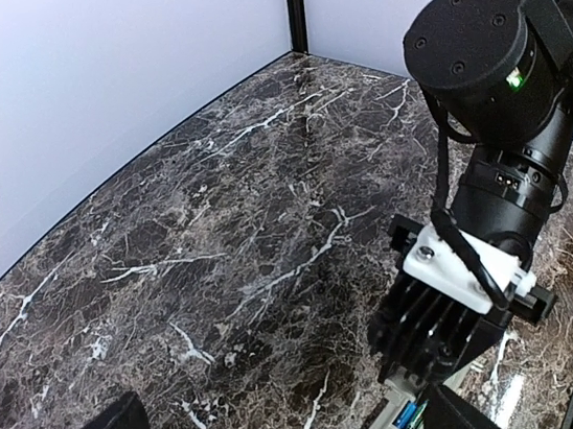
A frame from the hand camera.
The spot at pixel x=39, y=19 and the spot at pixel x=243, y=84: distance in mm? 427 mm
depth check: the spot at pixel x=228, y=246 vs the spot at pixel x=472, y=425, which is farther The spot at pixel x=228, y=246
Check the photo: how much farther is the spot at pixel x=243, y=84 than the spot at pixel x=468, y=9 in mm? 589 mm
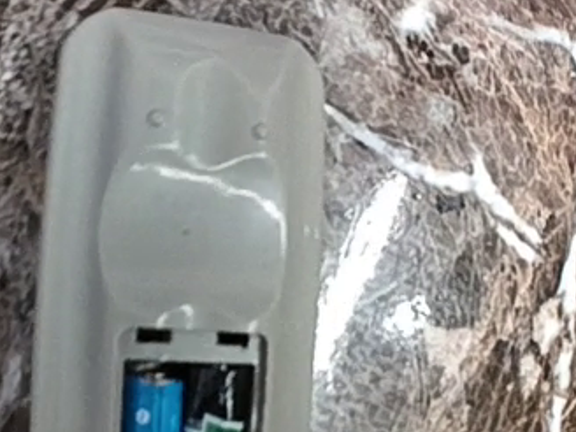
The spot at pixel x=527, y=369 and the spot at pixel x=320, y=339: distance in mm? 61 mm
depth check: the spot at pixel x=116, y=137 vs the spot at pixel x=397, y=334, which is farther The spot at pixel x=397, y=334
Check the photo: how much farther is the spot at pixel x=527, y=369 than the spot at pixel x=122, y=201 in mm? 55 mm
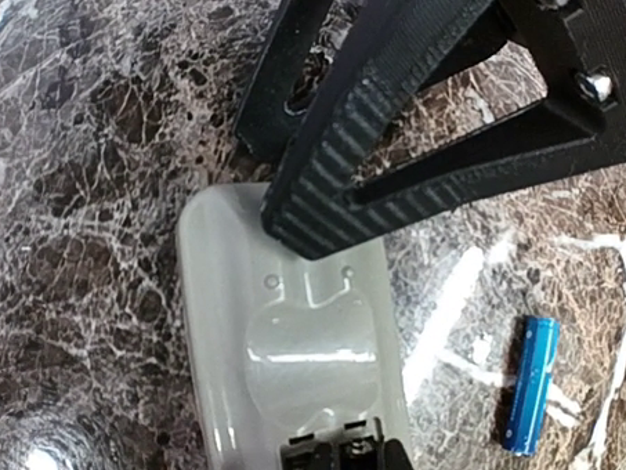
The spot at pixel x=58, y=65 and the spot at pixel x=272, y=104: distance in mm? 63 mm
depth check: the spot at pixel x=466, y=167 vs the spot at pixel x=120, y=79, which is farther The spot at pixel x=120, y=79
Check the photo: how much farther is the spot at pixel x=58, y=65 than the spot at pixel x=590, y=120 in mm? 41 mm
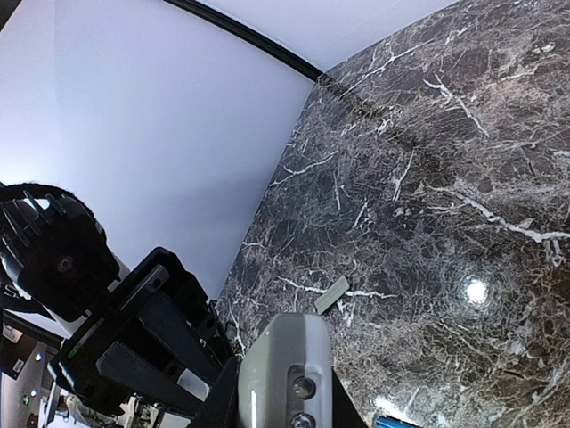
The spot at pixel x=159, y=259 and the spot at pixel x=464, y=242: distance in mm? 245 mm
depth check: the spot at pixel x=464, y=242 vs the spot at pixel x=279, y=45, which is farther The spot at pixel x=279, y=45
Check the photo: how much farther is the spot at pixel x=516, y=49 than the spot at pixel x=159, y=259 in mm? 65 mm
